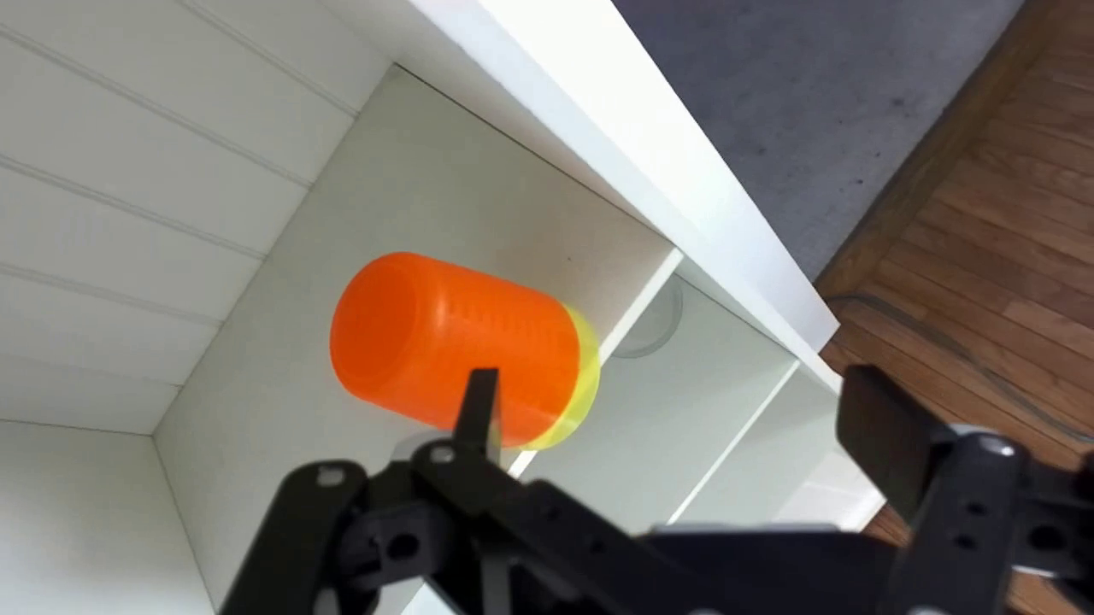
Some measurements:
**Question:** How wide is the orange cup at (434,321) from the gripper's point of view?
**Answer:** around 6.4 cm

